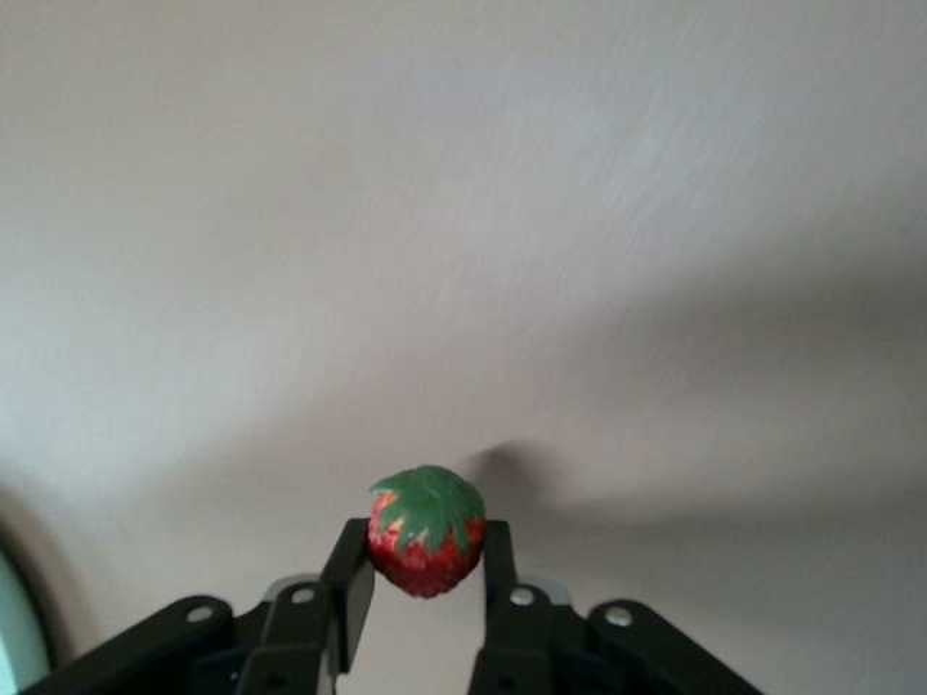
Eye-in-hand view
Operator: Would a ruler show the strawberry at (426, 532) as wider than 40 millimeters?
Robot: no
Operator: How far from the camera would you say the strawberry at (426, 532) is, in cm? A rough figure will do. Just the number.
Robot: 14
